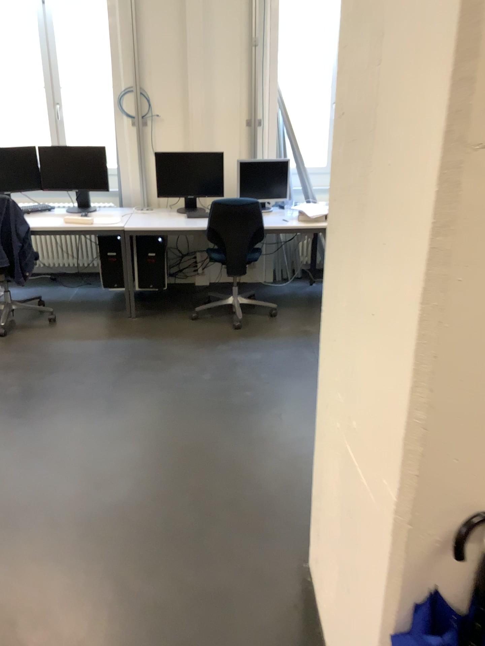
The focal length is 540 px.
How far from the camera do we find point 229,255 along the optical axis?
4000 mm

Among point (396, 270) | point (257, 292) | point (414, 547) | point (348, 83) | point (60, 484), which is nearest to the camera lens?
point (396, 270)

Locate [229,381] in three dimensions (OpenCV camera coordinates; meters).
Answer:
(-0.07, 0.39, 3.28)

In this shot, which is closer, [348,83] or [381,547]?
[381,547]

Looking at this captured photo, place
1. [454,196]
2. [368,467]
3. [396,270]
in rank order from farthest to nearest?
1. [368,467]
2. [396,270]
3. [454,196]

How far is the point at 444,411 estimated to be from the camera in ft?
3.05

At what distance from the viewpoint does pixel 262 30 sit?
444cm

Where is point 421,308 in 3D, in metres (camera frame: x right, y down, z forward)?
(0.29, -0.01, 0.86)

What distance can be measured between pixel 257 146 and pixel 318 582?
12.7 feet

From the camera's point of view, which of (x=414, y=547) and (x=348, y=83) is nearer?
(x=414, y=547)

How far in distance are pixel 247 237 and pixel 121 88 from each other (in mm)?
1660

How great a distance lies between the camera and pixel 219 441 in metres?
2.67

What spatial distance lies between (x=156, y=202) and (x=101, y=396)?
85.6 inches

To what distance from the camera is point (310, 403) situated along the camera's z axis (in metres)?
3.03

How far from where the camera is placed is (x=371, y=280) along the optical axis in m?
1.09

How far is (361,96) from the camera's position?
1.13 meters

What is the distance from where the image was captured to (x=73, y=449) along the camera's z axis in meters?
2.60

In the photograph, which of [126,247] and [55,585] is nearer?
[55,585]

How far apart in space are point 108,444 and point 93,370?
837 millimetres

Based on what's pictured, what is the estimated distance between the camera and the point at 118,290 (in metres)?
4.52

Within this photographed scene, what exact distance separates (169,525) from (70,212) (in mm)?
3040

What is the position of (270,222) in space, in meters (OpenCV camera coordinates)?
(0.22, -0.73, 4.23)

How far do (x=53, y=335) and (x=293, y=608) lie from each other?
2744 millimetres
